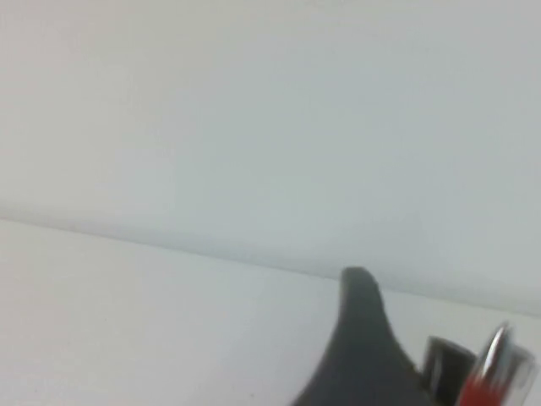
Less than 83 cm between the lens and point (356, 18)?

Yes.

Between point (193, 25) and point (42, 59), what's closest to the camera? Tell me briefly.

Point (193, 25), I think.

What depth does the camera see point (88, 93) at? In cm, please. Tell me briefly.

50.6 cm from the camera.

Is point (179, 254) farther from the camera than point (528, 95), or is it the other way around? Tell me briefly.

Point (179, 254).

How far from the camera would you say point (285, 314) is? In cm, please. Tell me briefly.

That's 45.7 cm.

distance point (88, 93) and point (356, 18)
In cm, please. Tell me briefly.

Around 27.5 cm.

